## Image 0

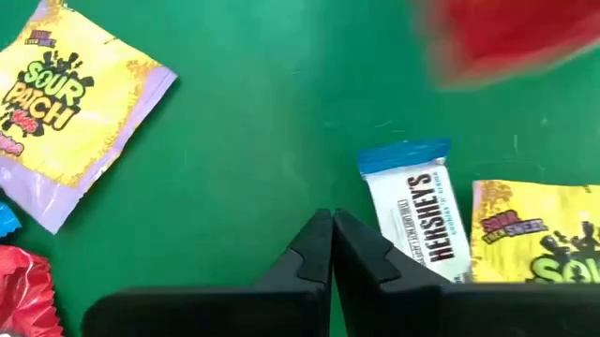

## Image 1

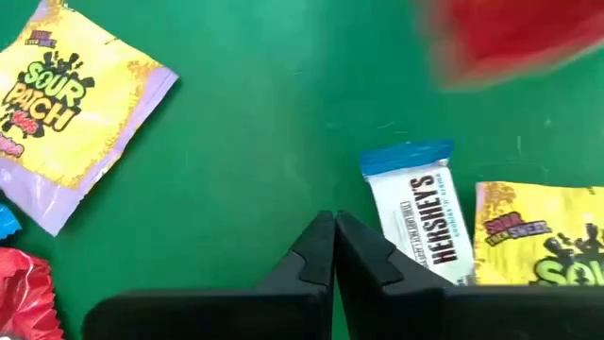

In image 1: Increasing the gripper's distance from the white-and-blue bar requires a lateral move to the left.
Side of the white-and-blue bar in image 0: right.
